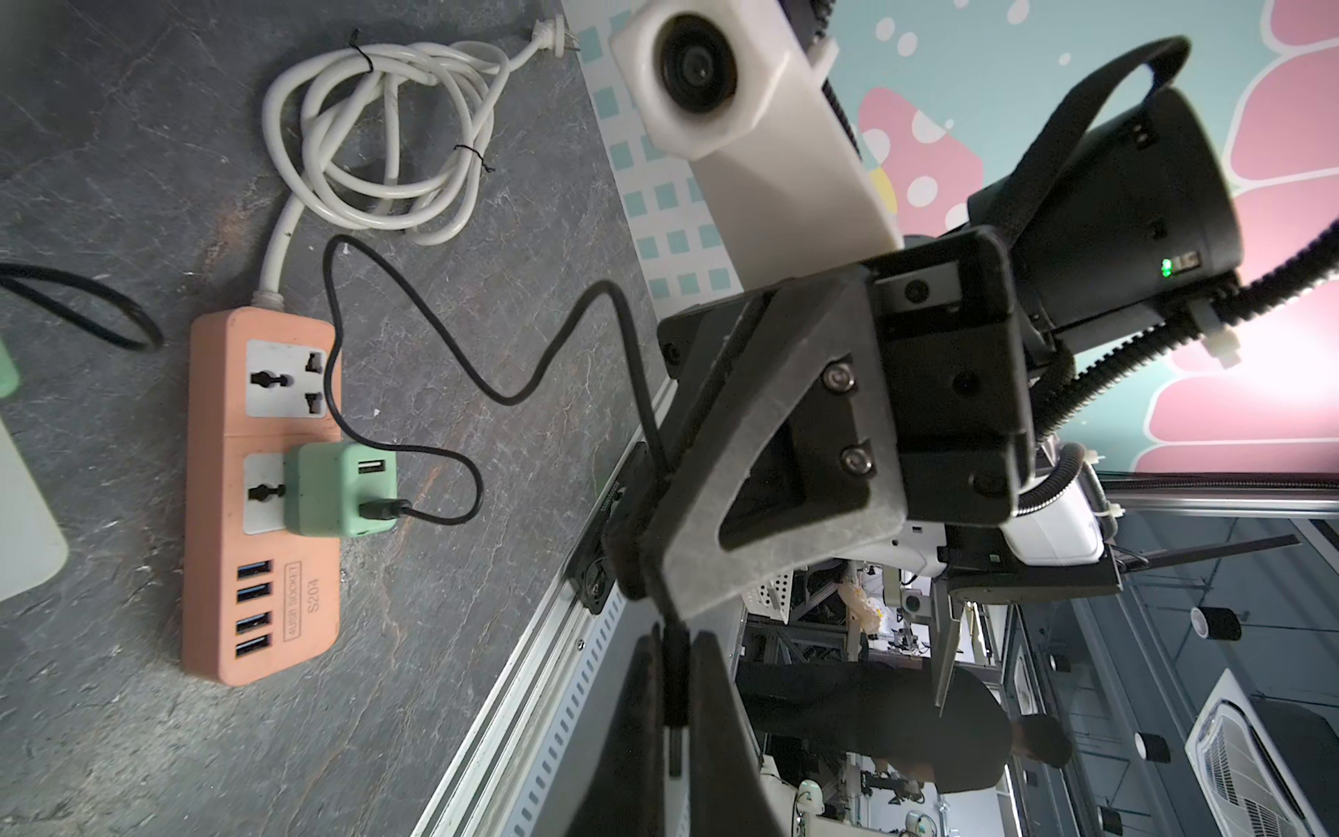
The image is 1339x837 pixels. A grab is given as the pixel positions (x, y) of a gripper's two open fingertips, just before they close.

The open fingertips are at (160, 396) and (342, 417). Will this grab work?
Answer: No

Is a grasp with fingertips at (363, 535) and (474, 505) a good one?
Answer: No

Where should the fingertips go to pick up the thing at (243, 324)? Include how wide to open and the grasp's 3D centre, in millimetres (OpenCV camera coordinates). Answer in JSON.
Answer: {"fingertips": [[368, 574], [377, 407]], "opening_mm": 74, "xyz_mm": [-145, 37, 223]}

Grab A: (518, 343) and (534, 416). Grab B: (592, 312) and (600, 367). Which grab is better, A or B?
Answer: A

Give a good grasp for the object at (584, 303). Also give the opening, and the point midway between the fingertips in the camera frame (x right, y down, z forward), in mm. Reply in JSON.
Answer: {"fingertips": [[522, 349], [532, 405]], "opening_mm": 47, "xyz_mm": [-133, -24, 420]}

